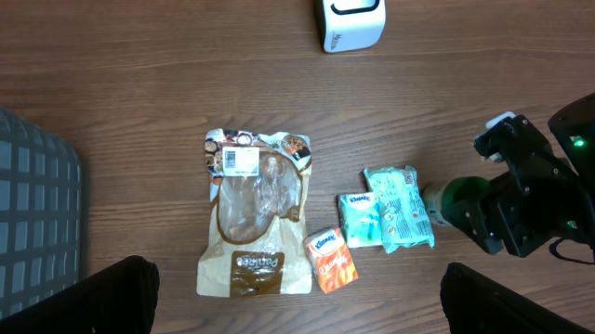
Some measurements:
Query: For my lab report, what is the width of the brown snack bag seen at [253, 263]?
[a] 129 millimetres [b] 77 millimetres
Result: [a]
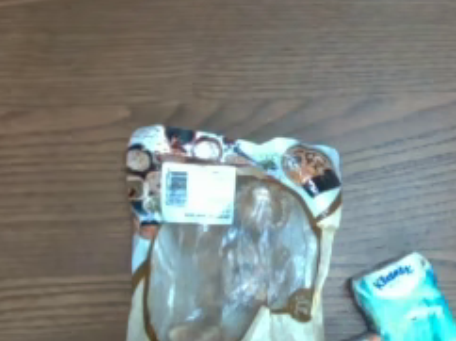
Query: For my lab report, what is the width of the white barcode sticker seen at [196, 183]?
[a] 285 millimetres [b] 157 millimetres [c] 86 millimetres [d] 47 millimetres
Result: [d]
